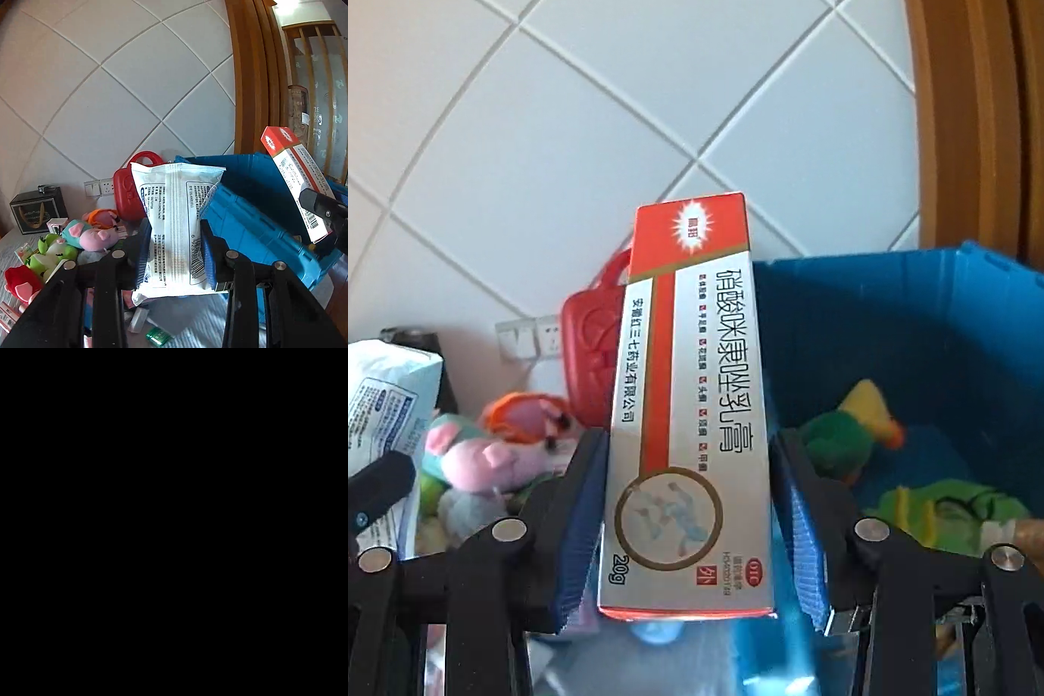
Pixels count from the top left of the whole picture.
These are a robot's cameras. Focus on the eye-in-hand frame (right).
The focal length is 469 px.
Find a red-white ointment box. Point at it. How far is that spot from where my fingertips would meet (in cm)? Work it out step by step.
Where the fingertips would meet: at (695, 447), depth ≈ 12.9 cm
Red-white ointment box: at (689, 430), depth ≈ 11.5 cm
Forward = object depth − fingertip depth = 11.5 − 12.9 = -1.4 cm
Right of the fingertips ≈ -0.2 cm
Down from the fingertips ≈ -0.8 cm
Total distance = √(forward² + right² + down²) = √((-1.4)² + (-0.2)² + (-0.8)²) = 1.6 cm
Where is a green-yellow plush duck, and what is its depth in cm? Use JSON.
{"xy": [845, 426], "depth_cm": 56.5}
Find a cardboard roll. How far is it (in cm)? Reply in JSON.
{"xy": [1030, 536], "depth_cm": 34.3}
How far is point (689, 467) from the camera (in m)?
0.11
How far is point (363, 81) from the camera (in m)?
0.63
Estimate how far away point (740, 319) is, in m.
0.13
